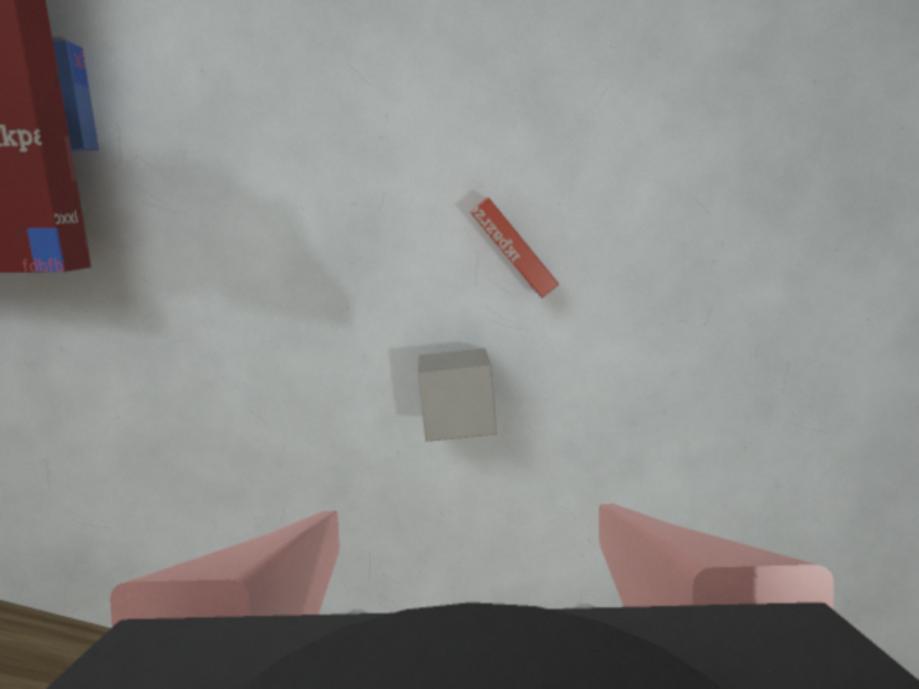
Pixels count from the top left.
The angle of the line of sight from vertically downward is 14 degrees.
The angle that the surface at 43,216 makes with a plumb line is 82 degrees.
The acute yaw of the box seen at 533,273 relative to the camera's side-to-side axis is 50 degrees.
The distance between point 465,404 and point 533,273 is 8 centimetres.
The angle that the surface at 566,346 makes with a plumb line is 90 degrees.
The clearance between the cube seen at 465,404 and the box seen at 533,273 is 4 centimetres.
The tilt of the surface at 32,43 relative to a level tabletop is 82 degrees.
